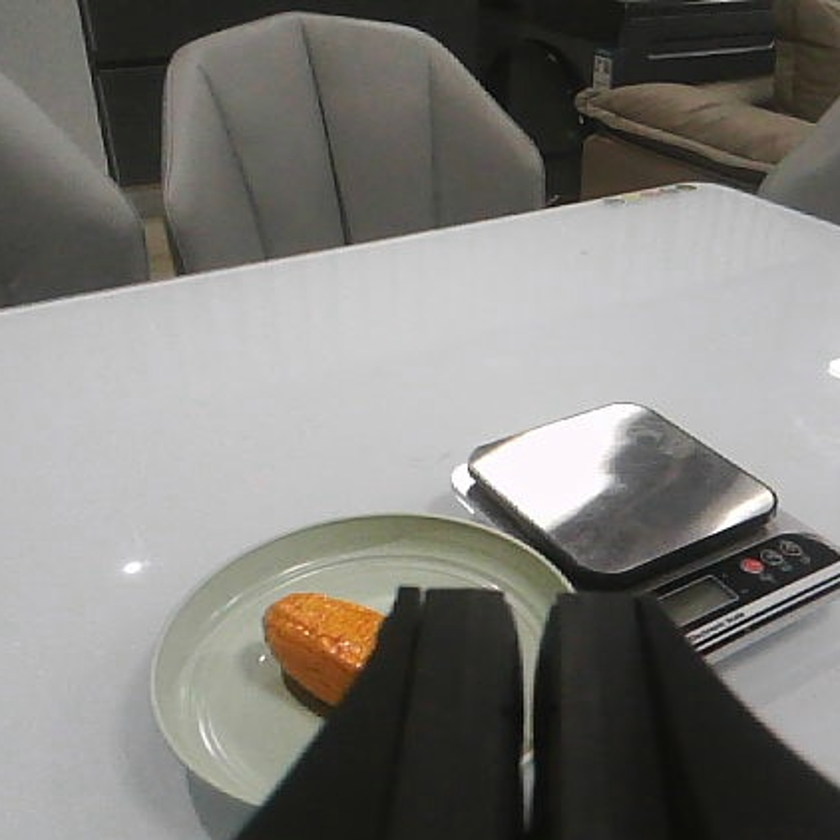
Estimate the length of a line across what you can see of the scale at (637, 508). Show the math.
True span ≈ 19.6 cm
Edges: (516, 433), (796, 617)
Span in the image = √((796 - 516)² + (617 - 433)²) = 335 px
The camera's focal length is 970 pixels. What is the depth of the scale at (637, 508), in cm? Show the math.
Distance = focal length × true span / span in the image = 970 × 19.6 / 335 = 56.8 cm
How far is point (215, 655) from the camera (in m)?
0.459
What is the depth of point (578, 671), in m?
0.099
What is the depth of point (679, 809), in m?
0.078
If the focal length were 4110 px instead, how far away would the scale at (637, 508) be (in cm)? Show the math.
Distance = focal length × true span / span in the image = 4110 × 19.6 / 335 = 240.5 cm
